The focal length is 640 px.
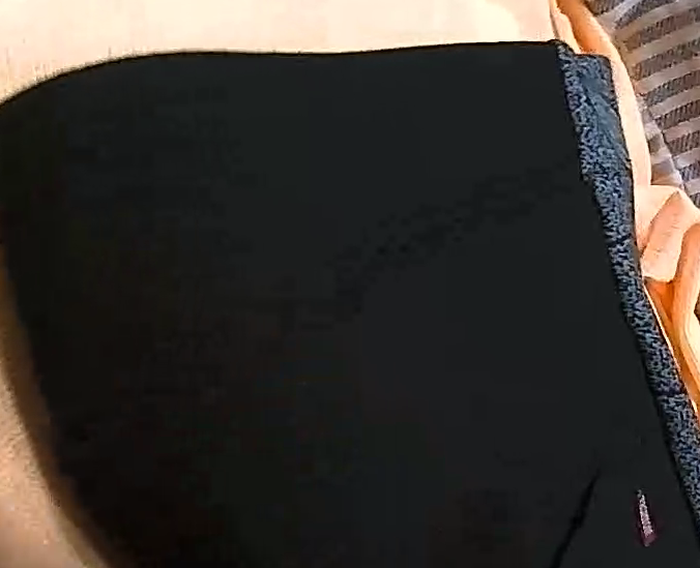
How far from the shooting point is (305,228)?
11.9 cm

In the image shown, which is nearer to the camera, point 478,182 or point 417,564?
point 417,564

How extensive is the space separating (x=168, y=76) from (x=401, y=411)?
0.078m

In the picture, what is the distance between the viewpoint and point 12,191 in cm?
9.0

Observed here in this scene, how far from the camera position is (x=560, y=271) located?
16.4 cm

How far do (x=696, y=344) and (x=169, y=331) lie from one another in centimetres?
25.4

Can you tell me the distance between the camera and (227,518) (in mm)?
99

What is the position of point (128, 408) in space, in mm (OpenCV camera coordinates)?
(-35, 18, 95)

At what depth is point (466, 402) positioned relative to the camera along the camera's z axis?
0.454 ft

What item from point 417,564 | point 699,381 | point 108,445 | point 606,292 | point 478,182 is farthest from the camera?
point 699,381

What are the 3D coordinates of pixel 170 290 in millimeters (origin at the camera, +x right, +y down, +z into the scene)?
(-29, 0, 100)

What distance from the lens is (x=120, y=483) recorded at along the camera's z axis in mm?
94

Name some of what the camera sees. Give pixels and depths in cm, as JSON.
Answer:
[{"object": "pants", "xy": [338, 329], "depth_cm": 11.9}]

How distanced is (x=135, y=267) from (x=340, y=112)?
55 millimetres

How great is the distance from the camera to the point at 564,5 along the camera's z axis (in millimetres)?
252

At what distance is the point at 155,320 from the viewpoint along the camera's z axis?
0.323ft

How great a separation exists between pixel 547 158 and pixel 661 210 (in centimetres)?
12.1

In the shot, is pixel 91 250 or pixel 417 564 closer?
pixel 91 250
